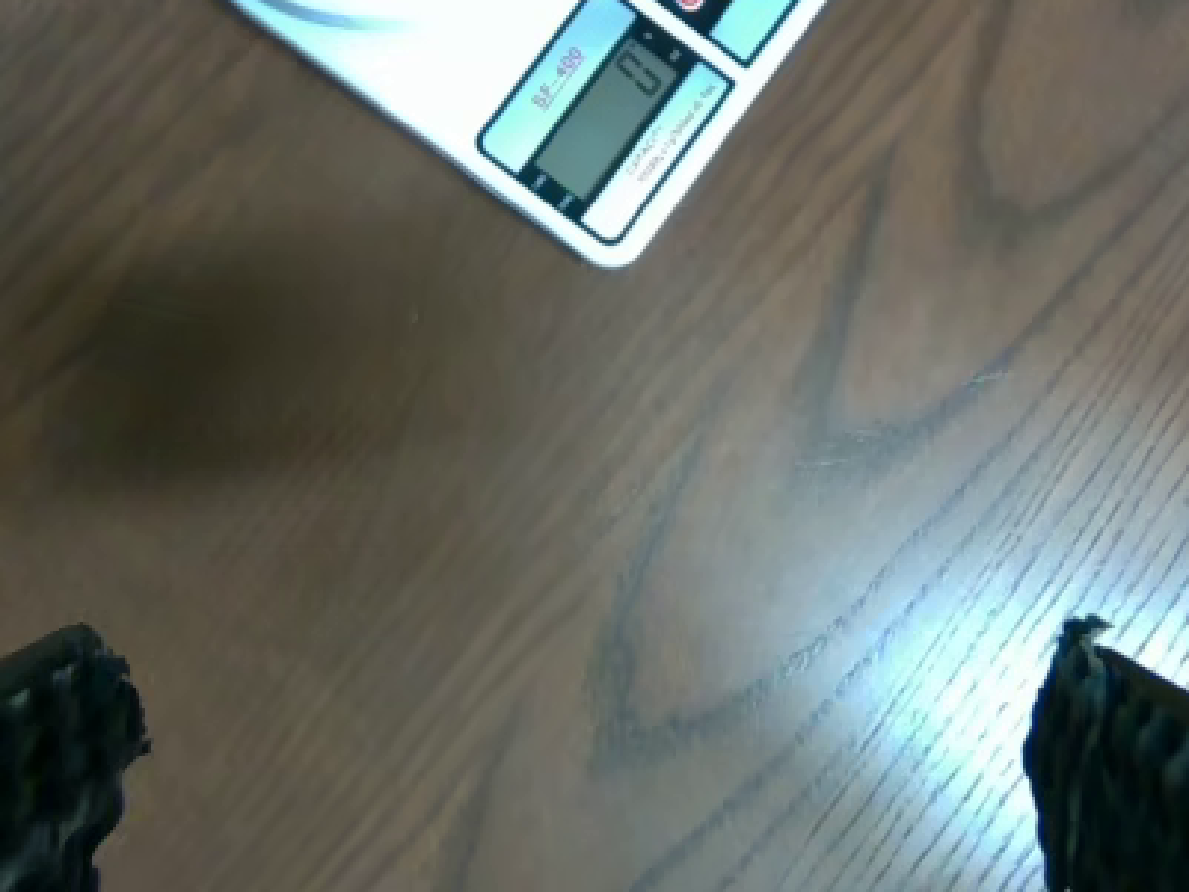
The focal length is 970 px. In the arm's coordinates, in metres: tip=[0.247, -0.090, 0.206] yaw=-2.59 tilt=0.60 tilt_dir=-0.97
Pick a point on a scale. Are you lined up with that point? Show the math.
Scale: at (564, 34)
Spot straight below the gripper: (608, 557)
Offset right in the image ~ -0.015 m
Offset up in the image ~ 0.163 m
Image right, in the arm's axes = (cos(yaw), sin(yaw)) = (cos(-2.59), sin(-2.59)) = (-0.852, -0.524)
Image up, in the arm's axes = (-sin(yaw), cos(yaw)) = (0.524, -0.852)
Move = offset right * image right + offset up * image up = -0.015 * (-0.852, -0.524) + 0.163 * (0.524, -0.852) = (0.098, -0.131) m
Target = tip + move = (0.247, -0.090) + (0.098, -0.131) = (0.345, -0.221) m
Distance to move = sqrt(0.098**2 + (-0.131)**2) = 0.164 m
Lined up (within 0.02 m)? 0.164 >= 0.02, so no
